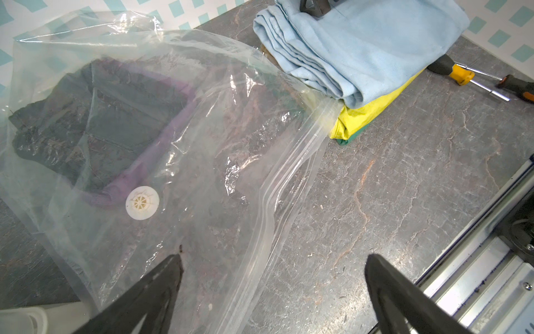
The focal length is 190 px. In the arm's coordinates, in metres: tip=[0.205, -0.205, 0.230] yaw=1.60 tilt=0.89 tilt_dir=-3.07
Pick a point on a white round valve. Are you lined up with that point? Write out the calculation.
White round valve: pixel (142, 203)
Going straight down, the gripper lands at: (275, 257)
Error right in the image ≈ -0.238 m
Error up in the image ≈ 0.082 m
Image right, in the arm's axes = (cos(yaw), sin(yaw)) = (cos(1.60), sin(1.60)) = (-0.029, 1.000)
Image up, in the arm's axes = (-sin(yaw), cos(yaw)) = (-1.000, -0.029)
Move = error right · image right + error up · image up = -0.238 · (-0.029, 1.000) + 0.082 · (-1.000, -0.029) = (-0.075, -0.240) m
Goal = tip + move = (0.205, -0.205) + (-0.075, -0.240) = (0.130, -0.445) m
Distance to move = √((-0.075)² + (-0.240)²) = 0.251 m
Lined up (within 0.02 m)? 0.251 ≥ 0.02, so no
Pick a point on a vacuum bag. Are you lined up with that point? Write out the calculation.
Vacuum bag: pixel (219, 162)
Going straight down, the gripper lands at: (275, 257)
Error right in the image ≈ -0.106 m
Error up in the image ≈ 0.154 m
Image right, in the arm's axes = (cos(yaw), sin(yaw)) = (cos(1.60), sin(1.60)) = (-0.029, 1.000)
Image up, in the arm's axes = (-sin(yaw), cos(yaw)) = (-1.000, -0.029)
Move = error right · image right + error up · image up = -0.106 · (-0.029, 1.000) + 0.154 · (-1.000, -0.029) = (-0.151, -0.110) m
Goal = tip + move = (0.205, -0.205) + (-0.151, -0.110) = (0.054, -0.315) m
Distance to move = √((-0.151)² + (-0.110)²) = 0.187 m
Lined up (within 0.02 m)? 0.187 ≥ 0.02, so no
